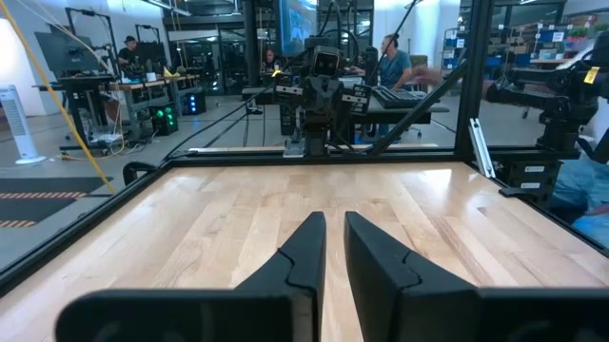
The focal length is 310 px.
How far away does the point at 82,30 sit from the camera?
154.97 inches

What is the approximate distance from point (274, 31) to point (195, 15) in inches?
170.98

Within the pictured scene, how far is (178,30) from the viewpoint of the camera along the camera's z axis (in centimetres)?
469.6

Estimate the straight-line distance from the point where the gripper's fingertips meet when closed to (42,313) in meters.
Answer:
0.386

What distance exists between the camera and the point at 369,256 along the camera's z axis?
7.6cm

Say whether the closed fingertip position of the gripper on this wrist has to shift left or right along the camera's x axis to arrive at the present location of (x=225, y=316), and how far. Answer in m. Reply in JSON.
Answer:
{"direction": "left", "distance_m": 0.020}

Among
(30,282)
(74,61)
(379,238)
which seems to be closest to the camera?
(379,238)

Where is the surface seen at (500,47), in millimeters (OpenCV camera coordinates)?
(2675, -1765, 4223)

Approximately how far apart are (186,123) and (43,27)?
196.5 centimetres

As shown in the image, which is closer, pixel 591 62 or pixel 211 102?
pixel 591 62

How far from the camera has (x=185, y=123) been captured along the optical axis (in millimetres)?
4575

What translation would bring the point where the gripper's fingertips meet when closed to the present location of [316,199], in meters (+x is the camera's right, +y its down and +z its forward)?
(0.007, 0.029, 0.462)

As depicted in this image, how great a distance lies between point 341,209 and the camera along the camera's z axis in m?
0.534

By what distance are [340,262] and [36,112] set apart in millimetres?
5493

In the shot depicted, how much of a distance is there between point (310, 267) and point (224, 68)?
5268 mm

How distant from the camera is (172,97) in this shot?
461.2cm

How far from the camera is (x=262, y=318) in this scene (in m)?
0.036

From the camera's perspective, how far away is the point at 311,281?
6.1cm

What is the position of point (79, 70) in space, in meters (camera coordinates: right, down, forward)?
(-2.795, -1.273, 3.744)

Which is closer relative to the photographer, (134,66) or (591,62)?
(591,62)

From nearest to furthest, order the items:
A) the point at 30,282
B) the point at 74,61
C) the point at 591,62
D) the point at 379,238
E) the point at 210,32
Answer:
1. the point at 379,238
2. the point at 30,282
3. the point at 591,62
4. the point at 74,61
5. the point at 210,32

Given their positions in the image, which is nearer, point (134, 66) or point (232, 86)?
point (134, 66)

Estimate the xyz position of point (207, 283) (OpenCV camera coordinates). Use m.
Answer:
(-0.117, 0.130, 0.364)

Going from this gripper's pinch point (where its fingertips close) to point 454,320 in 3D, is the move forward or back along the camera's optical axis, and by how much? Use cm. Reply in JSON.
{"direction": "back", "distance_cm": 6.8}

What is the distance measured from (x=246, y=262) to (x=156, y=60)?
4655mm

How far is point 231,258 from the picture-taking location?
0.409 metres

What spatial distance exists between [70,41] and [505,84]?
4.597 metres
